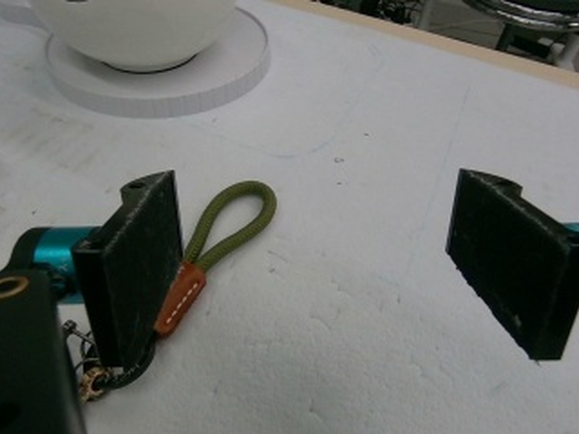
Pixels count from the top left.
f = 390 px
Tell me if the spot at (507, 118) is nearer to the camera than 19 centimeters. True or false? False.
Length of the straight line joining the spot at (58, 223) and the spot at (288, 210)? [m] 0.117 meters.
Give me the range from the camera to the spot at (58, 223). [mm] 196 millimeters.
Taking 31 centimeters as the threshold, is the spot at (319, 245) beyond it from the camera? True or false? False.
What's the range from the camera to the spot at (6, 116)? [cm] 25.0 centimeters.
